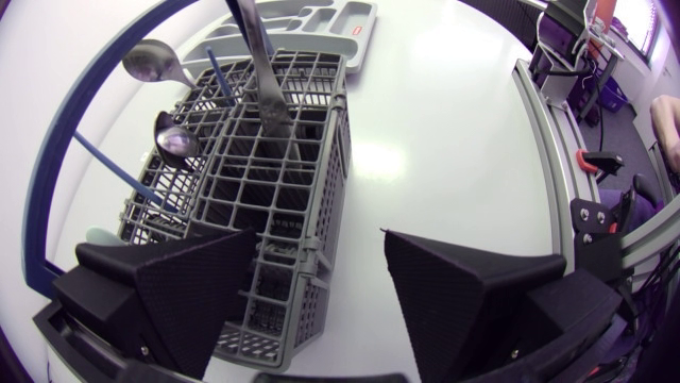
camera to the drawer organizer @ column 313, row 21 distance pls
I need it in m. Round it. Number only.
0.41
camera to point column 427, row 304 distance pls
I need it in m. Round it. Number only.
0.06
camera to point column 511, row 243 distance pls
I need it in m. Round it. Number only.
0.20
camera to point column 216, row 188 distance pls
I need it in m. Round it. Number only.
0.14
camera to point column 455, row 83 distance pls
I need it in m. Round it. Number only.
0.32
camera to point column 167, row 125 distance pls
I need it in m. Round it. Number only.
0.12
